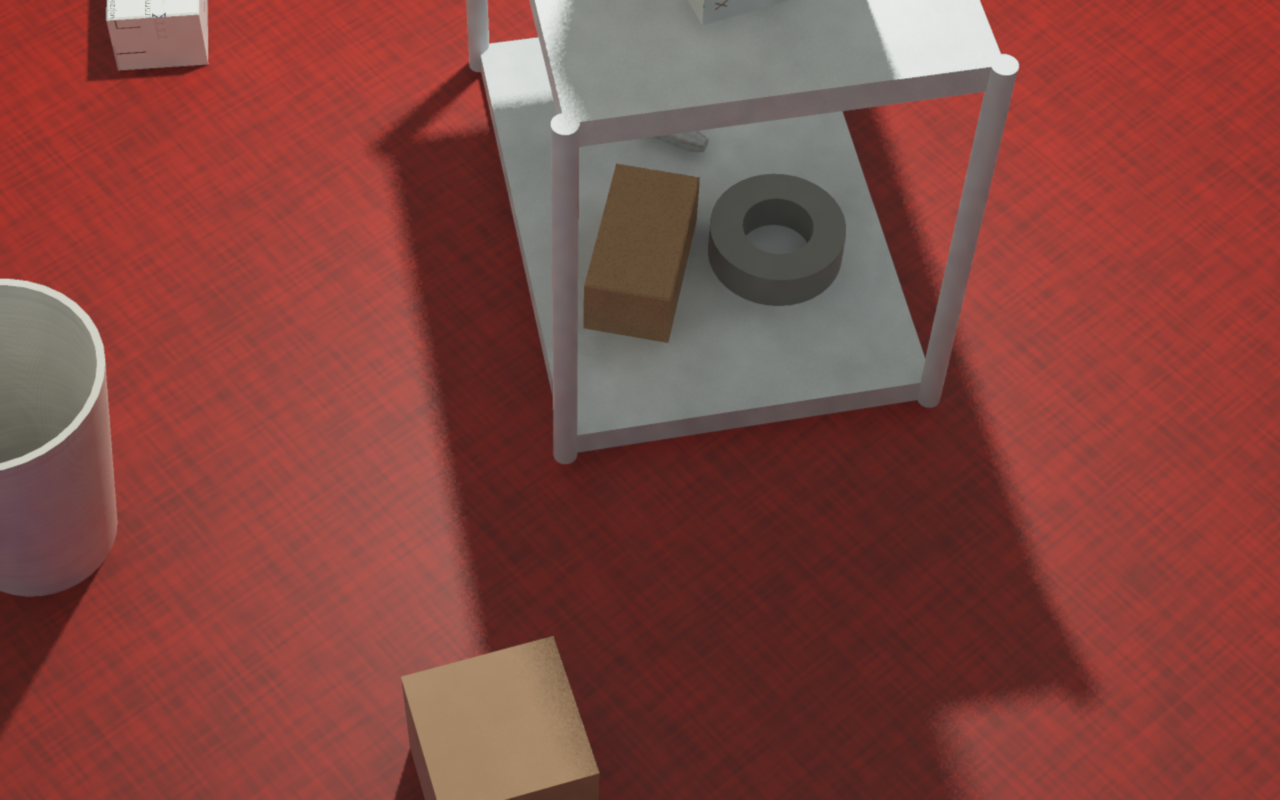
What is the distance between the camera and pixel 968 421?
1.01m

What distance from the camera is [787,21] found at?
0.85 metres

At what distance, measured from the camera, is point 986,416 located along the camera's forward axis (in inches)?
39.85

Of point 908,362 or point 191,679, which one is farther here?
point 908,362

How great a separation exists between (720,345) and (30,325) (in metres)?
0.30

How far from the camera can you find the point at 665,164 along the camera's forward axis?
3.518 ft

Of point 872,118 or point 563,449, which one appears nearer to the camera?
point 563,449

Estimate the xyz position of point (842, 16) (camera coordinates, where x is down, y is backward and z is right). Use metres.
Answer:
(-0.143, -0.852, 0.075)

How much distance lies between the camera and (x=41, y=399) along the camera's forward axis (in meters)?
0.94

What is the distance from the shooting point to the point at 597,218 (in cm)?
105.3

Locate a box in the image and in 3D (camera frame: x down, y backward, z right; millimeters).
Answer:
(641, 253), at (-64, -1001, 1)

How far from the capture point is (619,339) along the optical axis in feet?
3.33

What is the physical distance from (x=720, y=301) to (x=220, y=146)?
25.5 cm

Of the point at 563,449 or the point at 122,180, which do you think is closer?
the point at 563,449

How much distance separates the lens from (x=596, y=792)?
0.86 metres

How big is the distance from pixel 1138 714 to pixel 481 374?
31.9 cm

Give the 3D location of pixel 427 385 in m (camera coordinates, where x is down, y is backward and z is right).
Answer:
(-0.006, -1.014, -0.094)

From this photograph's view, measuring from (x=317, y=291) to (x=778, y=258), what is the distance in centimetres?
21.0
